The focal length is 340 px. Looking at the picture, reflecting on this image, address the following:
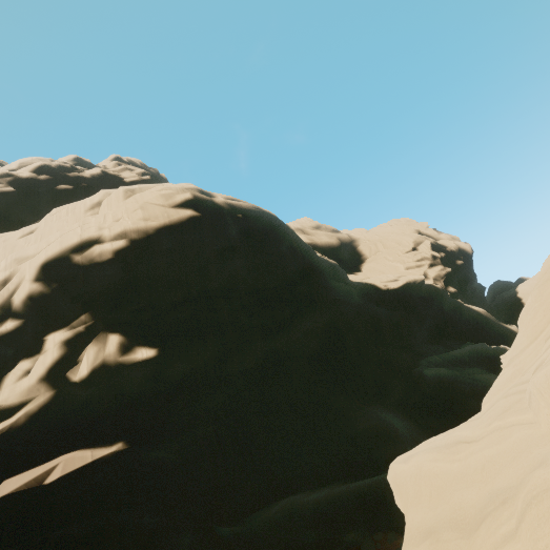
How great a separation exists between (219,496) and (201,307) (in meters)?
13.8

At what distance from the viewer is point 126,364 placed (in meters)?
22.3

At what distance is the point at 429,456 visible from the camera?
31.9 feet

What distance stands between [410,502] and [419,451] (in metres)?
1.50

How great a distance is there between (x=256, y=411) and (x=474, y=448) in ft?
62.8

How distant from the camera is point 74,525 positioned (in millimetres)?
17859

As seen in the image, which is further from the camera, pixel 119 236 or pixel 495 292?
pixel 495 292

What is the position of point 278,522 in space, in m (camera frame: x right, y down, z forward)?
(0.21, 17.81, 23.19)

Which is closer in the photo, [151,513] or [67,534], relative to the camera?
[67,534]

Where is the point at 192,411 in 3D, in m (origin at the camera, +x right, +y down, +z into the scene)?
(-5.84, 9.73, 23.00)

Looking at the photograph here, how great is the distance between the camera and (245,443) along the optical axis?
77.3ft

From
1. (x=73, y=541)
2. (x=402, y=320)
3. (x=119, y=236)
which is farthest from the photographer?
(x=402, y=320)

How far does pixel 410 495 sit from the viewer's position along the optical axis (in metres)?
9.71

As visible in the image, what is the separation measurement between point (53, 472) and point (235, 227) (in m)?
25.7

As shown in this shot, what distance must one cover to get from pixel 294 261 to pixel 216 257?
10362mm

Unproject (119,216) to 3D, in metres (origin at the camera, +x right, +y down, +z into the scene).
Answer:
(-13.81, -5.14, 29.40)

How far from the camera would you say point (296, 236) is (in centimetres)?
4174

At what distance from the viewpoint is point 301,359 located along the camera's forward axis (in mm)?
32392

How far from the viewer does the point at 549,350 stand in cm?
786

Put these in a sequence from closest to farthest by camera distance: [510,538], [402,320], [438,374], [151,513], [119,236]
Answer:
[510,538] < [151,513] < [119,236] < [438,374] < [402,320]

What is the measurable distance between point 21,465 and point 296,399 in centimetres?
1919

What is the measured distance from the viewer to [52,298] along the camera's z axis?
24.3 m

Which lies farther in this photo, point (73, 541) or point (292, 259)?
point (292, 259)
